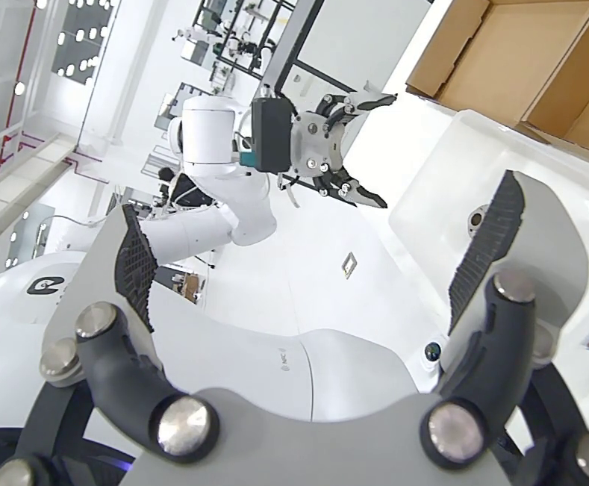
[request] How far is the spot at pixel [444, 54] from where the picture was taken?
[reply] 618 mm
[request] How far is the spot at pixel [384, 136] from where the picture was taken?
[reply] 823 mm
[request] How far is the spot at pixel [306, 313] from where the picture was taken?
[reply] 2583 mm
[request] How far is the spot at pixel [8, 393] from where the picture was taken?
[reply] 339 mm
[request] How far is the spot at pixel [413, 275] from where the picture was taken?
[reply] 598 mm
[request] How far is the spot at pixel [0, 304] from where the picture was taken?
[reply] 401 mm
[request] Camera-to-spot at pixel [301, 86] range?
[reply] 978 mm
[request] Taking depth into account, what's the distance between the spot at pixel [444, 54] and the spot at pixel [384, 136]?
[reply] 244 mm
